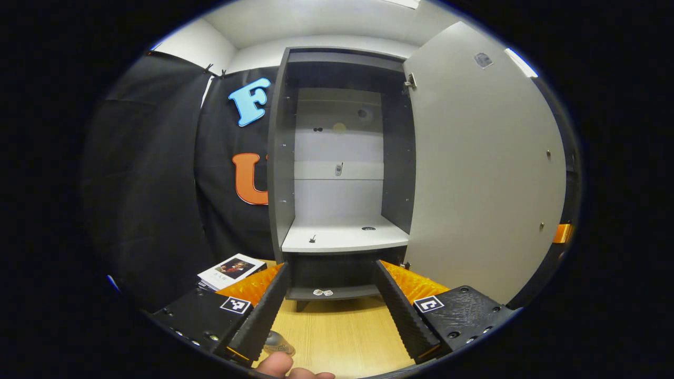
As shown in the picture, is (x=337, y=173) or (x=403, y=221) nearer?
(x=403, y=221)

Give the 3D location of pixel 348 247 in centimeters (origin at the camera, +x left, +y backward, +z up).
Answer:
(-3.2, -36.5, -14.9)

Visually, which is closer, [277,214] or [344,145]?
[277,214]

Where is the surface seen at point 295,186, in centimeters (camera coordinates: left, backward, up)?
(14.4, -60.8, 1.8)

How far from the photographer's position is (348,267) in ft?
1.804

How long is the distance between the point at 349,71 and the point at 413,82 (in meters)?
0.204

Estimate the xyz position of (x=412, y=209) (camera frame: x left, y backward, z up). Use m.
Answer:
(-0.206, -0.410, -0.059)

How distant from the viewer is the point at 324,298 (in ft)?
1.241

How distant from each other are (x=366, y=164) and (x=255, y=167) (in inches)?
20.94

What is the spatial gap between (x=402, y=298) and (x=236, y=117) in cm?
101.7

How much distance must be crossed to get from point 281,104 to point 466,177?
424 mm

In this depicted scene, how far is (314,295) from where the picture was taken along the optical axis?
389mm

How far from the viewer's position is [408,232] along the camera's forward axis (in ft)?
1.376

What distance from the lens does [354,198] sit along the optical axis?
0.636 meters

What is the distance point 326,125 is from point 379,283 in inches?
23.99

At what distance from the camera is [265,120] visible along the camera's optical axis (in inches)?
29.77

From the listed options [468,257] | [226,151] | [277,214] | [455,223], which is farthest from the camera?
[226,151]

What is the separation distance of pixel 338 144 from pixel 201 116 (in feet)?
2.691

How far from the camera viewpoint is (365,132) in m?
0.616

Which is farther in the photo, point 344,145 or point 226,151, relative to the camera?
point 226,151

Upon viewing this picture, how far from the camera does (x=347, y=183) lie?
2.051 feet

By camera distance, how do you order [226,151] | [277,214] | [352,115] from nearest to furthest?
[277,214] → [352,115] → [226,151]

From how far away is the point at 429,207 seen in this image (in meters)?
0.330
